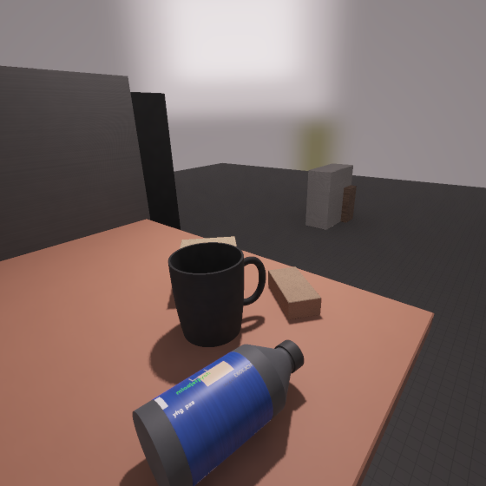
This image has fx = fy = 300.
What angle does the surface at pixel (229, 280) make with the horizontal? 89 degrees
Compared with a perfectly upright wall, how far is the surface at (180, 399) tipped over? 88 degrees
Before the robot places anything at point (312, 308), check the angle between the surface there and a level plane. 90 degrees
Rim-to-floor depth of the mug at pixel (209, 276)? 10.0 cm
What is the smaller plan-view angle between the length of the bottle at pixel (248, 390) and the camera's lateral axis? 40 degrees
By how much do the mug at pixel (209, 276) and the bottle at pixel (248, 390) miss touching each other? 5.7 cm
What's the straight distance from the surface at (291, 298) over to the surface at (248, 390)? 19.0 cm
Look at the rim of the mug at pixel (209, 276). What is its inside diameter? 8.7 cm
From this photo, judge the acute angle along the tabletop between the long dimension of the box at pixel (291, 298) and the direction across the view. 78 degrees
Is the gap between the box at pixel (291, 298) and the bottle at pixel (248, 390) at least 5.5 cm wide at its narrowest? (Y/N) Y
